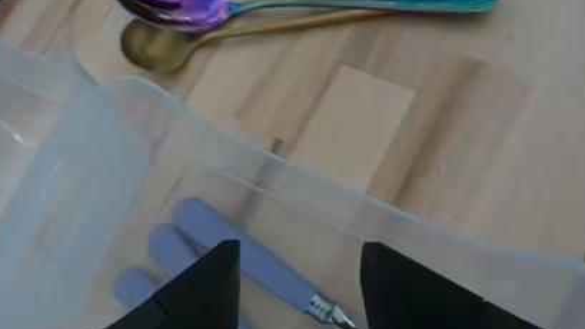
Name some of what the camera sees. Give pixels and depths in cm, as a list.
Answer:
- bin [20, 198]: 26.6 cm

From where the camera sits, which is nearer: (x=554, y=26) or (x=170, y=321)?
(x=170, y=321)

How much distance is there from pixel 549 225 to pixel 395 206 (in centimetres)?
6.5

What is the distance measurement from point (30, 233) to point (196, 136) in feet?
0.369

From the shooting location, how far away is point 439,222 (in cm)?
21.5

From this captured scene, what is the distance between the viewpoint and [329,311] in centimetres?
20.4

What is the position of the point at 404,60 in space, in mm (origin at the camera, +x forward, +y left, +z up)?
(244, -57, 53)

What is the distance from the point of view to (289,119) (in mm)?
247

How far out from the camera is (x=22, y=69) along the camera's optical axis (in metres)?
0.298

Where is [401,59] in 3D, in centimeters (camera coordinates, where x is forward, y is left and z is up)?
(24.4, -5.5, 5.4)

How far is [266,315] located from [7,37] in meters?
0.260

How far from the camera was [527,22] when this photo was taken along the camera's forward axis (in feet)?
0.775

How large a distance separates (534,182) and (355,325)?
102 mm

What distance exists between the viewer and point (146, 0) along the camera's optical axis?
25.9 centimetres

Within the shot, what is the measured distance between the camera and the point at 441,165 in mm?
223

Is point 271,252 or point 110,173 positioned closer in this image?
point 271,252

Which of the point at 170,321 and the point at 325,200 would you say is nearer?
the point at 170,321

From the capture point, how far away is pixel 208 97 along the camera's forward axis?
26.1cm
